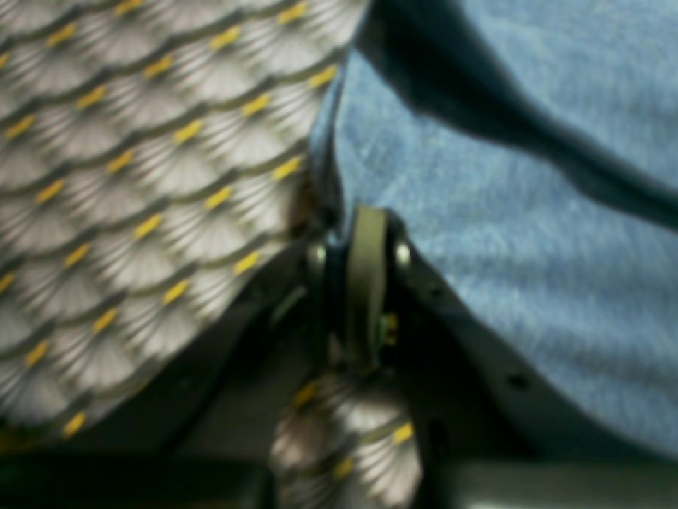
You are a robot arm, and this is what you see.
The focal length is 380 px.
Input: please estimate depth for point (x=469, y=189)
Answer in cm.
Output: 13.6 centimetres
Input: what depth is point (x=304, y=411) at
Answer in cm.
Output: 14.2 centimetres
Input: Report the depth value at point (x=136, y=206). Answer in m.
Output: 0.145 metres
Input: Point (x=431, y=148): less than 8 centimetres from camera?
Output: no
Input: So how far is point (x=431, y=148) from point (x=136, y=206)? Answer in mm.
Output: 111 millimetres
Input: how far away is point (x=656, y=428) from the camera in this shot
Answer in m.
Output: 0.131 metres
